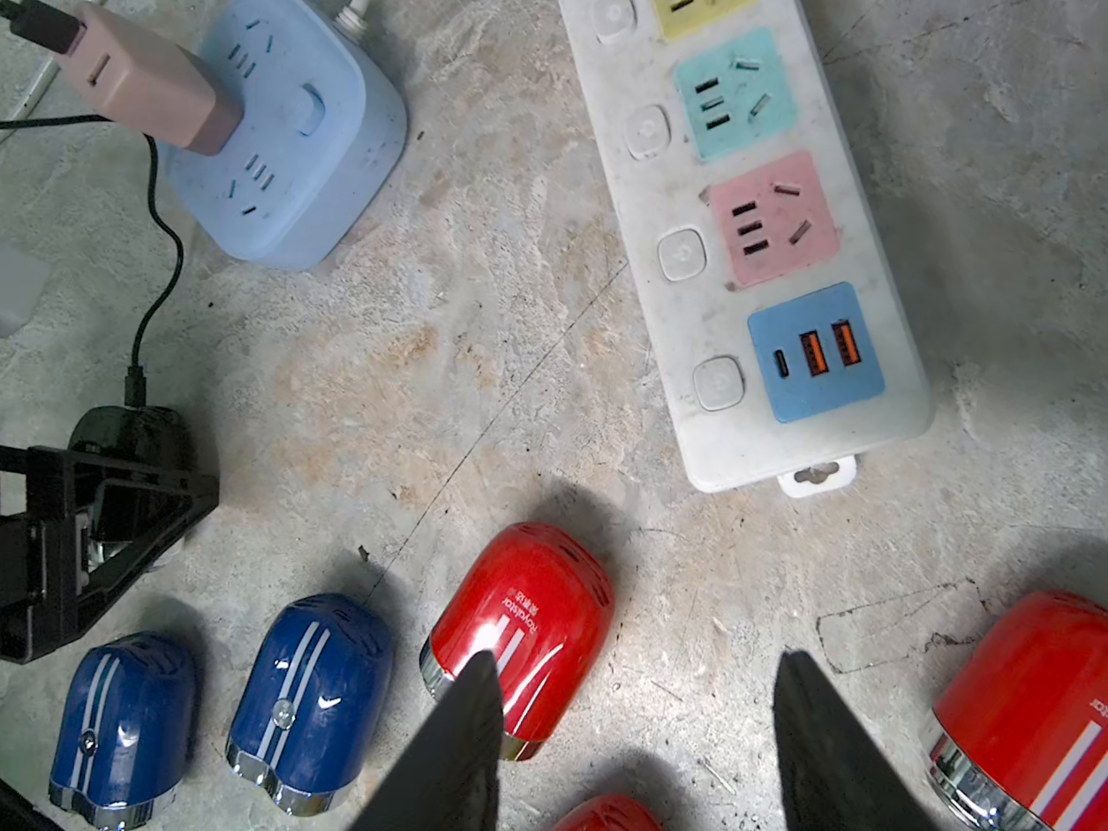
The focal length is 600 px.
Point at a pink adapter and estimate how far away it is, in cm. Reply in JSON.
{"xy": [146, 71], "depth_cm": 21.6}
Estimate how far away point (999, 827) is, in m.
0.161
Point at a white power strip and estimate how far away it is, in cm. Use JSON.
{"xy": [767, 431], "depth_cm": 18.7}
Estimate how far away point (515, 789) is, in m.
0.236
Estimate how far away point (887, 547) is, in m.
0.204
